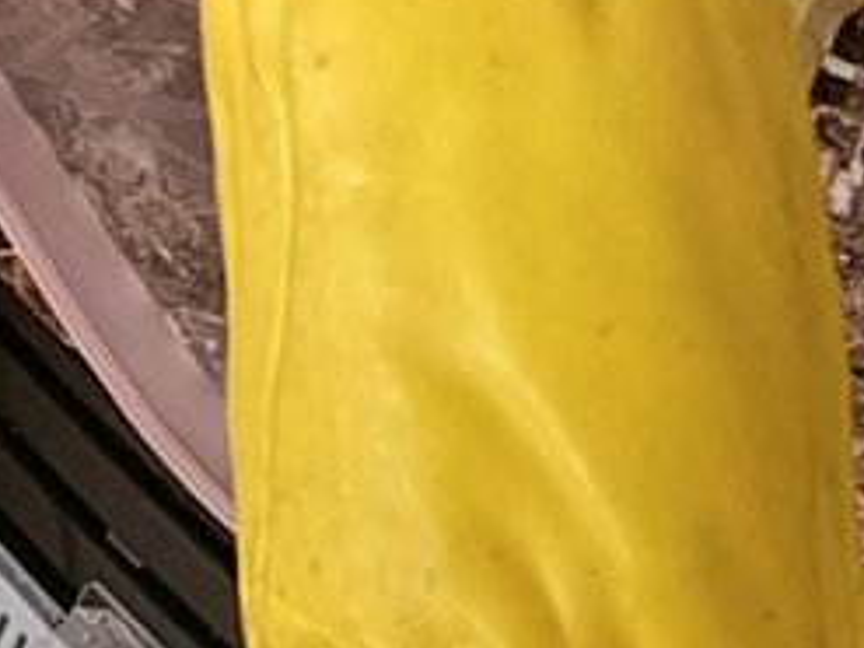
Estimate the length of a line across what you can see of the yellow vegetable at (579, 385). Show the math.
Actual size ≈ 3.8 cm
Edges: (232, 421), (844, 359)
Apparent size = sqrt((844 - 232)^2 + (421 - 359)^2) = 615 px
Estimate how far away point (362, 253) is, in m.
0.06
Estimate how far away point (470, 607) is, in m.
0.06
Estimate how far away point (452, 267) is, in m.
0.06
